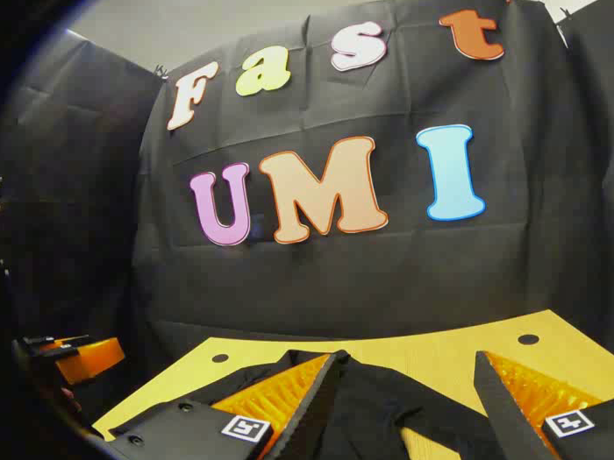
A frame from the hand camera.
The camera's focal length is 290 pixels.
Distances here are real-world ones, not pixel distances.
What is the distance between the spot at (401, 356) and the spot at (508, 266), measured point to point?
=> ~0.400 meters
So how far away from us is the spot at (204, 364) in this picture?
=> Looks like 0.682 meters.
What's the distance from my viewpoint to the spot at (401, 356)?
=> 0.580 meters from the camera.
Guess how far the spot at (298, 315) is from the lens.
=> It's 0.888 meters away.
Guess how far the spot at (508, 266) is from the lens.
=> Approximately 0.629 meters.
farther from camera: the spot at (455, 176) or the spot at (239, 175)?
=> The spot at (239, 175) is deeper.
